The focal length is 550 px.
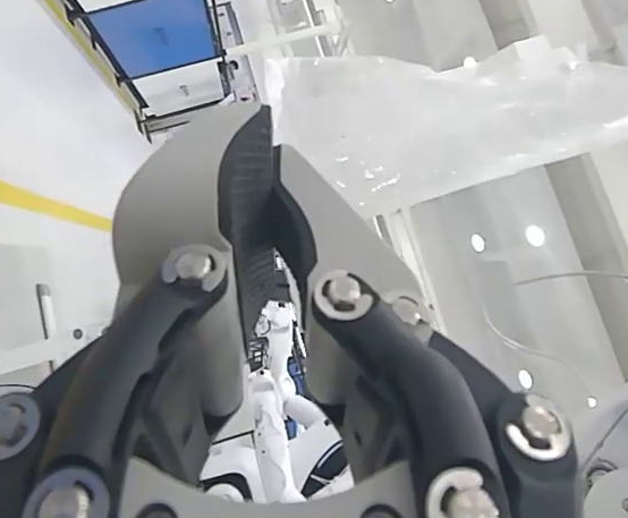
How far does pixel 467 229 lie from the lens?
8951 mm

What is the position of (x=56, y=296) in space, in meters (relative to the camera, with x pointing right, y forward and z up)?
(-1.209, 2.529, -0.186)

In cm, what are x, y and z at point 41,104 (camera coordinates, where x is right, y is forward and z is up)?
(-153.4, 283.6, 84.7)

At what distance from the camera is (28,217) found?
2.393 metres

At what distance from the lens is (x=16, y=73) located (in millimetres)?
2510

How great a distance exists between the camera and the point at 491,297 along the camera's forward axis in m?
8.870

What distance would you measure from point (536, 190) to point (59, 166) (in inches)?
280.78

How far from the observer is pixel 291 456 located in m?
1.912

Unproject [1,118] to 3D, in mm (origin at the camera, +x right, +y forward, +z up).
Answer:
(-1409, 2261, 614)

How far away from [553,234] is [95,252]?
696.2 centimetres

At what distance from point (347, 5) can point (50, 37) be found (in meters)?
6.476

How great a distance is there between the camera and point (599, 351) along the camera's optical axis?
27.674 ft

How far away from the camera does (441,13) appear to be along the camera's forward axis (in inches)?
325.96

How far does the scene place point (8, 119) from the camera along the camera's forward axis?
233.8 cm

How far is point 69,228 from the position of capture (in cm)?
291.3
